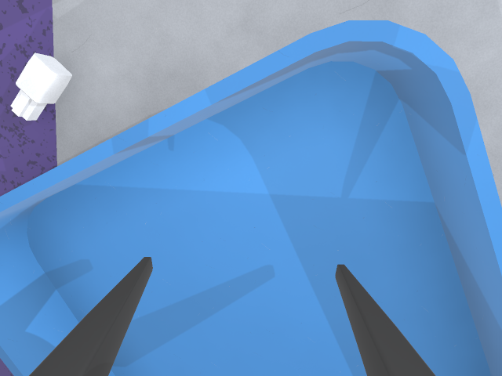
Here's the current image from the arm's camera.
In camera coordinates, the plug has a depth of 15 centimetres.
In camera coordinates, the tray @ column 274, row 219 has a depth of 17 centimetres.
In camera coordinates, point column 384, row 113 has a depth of 14 centimetres.
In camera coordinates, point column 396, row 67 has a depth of 12 centimetres.
